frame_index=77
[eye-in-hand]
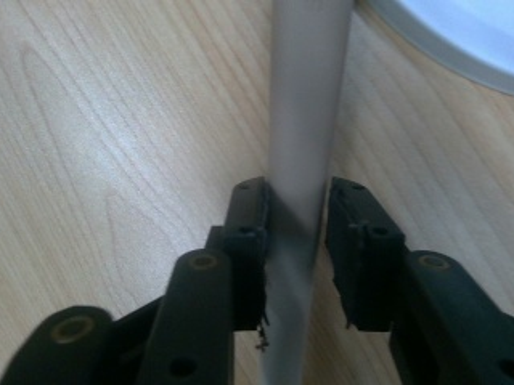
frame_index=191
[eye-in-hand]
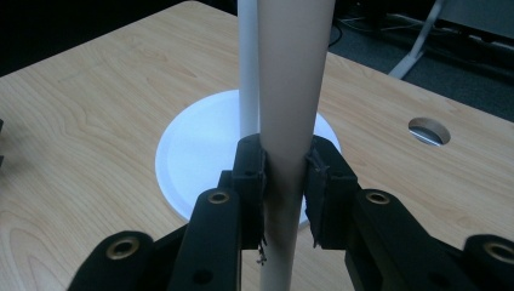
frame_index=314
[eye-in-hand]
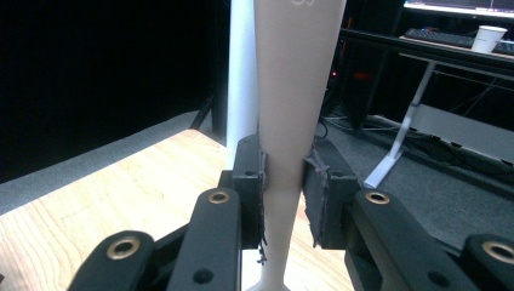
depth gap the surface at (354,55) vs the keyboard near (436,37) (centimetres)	78.8
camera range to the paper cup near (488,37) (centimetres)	85.2
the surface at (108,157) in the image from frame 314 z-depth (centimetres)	143.4
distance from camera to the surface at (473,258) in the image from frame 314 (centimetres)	5.5
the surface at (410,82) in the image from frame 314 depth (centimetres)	176.0
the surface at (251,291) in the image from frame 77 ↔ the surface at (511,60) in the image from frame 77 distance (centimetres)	10.9
